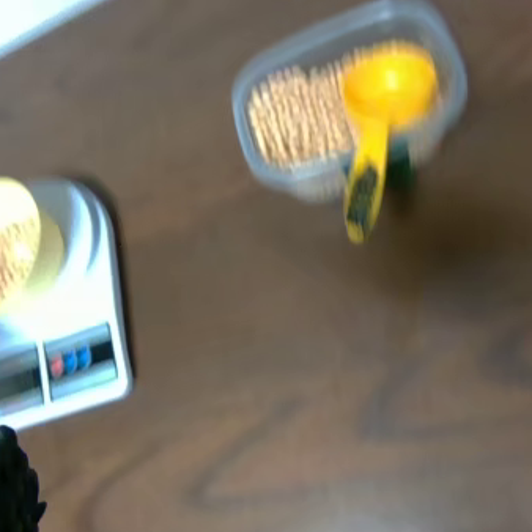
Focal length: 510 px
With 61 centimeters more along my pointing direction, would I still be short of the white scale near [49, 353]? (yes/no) no
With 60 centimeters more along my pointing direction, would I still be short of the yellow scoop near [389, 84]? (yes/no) no
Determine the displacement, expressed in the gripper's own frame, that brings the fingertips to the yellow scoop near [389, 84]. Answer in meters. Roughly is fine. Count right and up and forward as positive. (0.08, 0.05, 0.31)
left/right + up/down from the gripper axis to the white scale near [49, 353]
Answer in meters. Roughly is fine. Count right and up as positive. (-0.19, -0.17)
